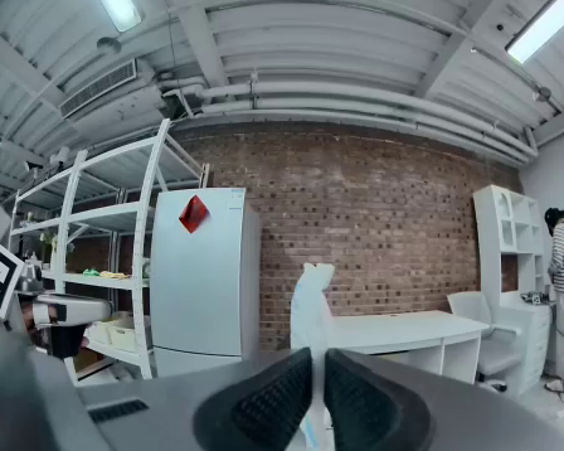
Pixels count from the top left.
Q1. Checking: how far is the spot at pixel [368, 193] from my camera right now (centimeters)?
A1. Estimated at 156.7cm.

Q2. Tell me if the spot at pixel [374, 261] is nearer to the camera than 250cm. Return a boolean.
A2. True

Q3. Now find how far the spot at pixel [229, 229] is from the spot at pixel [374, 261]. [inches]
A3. Close to 45.7in.

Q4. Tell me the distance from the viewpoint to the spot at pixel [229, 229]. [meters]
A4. Somewhere near 0.952m.

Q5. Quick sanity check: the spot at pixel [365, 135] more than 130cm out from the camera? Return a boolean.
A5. True

